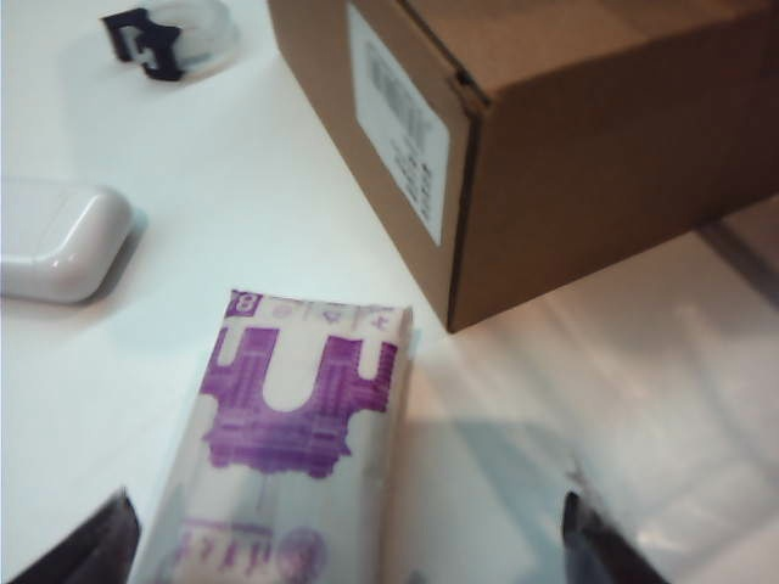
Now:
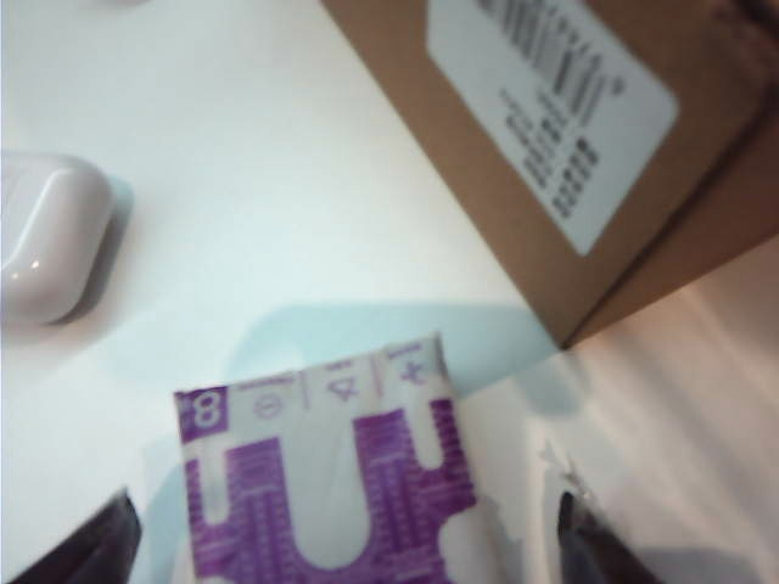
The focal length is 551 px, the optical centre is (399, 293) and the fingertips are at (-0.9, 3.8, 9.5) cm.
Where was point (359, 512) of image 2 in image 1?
[308, 385]
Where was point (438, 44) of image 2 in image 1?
[362, 114]
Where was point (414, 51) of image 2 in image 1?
[352, 121]
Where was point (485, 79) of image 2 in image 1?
[383, 134]
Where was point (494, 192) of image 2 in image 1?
[399, 215]
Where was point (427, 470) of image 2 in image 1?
[361, 378]
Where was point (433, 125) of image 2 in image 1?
[367, 174]
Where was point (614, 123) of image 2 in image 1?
[432, 149]
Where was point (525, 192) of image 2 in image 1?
[410, 209]
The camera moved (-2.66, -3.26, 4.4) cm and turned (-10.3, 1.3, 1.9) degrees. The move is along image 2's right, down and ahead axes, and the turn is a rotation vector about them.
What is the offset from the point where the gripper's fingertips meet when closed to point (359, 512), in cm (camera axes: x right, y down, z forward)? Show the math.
In image 1: (308, 385)
Lens distortion: small
Corrected for the turn = (308, 385) rotated by (10.3, -1.3, -1.9) degrees = (298, 288)
Disparity in y = 288 - 512 = -224 px
Pixels from centre = 288 - 293 = -5 px
Depth = (focal length * move down - pixels from centre * move ahead) / disparity = (551 * (-3.26) - (-5) * 4.4) / (-224) = (-1796.26 - (-22)) / (-224) = -1774.26 / (-224) = 7.9 cm
Right of the camera = (x - centre x) * depth / focal length = (359 - 399) * 7.9 / 551 = -0.6 cm
Down from the camera = (y - centre y) * depth / focal length = (512 - 293) * 7.9 / 551 = 3.1 cm
Offset = (right, down, depth) - fingertips = (-0.6, 3.1, 7.9) - (-0.9, 3.8, 9.5) = (0.3, -0.7, -1.6) cm
Between the fingers? maybe
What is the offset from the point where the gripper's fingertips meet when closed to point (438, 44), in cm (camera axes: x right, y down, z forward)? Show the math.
In image 1: (362, 114)
Lens distortion: small
Corrected for the turn = (362, 114) rotated by (10.3, -1.3, -1.9) degrees = (338, -2)
Disparity in x = 338 - 438 = -100 px
Pixels from centre = 338 - 399 = -61 px
Depth = (focal length * move right - pixels from centre * move ahead) / disparity = (551 * (-2.66) - (-61) * 4.4) / (-100) = (-1465.66 - (-268.4)) / (-100) = -1197.26 / (-100) = 12.0 cm
Right of the camera = (x - centre x) * depth / focal length = (438 - 399) * 12.0 / 551 = 0.8 cm
Down from the camera = (y - centre y) * depth / focal length = (44 - 293) * 12.0 / 551 = -5.4 cm
Offset = (right, down, depth) - fingertips = (0.8, -5.4, 12.0) - (-0.9, 3.8, 9.5) = (1.7, -9.2, 2.5) cm
Between the fingers? no
